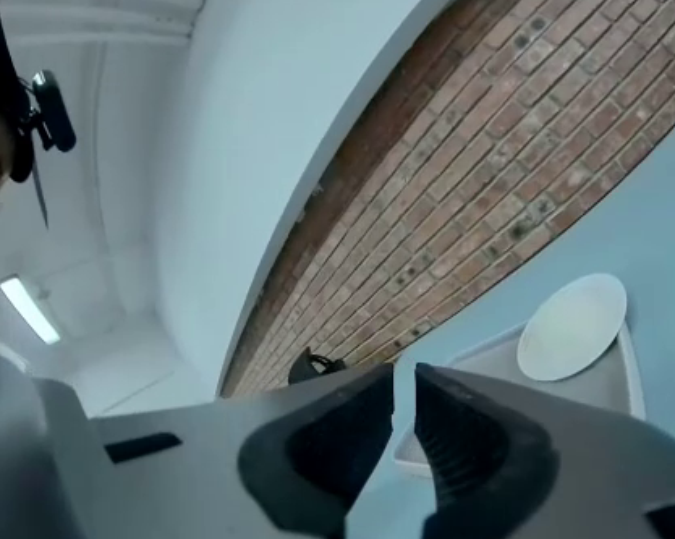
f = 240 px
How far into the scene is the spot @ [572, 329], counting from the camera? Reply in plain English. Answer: Looks like 20.3 cm.
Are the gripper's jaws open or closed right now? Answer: The jaws look nearly closed, with just a narrow gap between the tips.
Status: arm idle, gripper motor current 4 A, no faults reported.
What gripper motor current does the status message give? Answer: 4 A
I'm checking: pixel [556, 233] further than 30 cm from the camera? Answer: yes
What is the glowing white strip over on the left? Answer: It is a ceiling light.
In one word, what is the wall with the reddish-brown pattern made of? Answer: Brick
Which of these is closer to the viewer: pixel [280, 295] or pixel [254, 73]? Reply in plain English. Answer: Pretty sure it's pixel [254, 73].
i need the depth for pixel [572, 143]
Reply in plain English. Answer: Estimated at 36.5 cm.
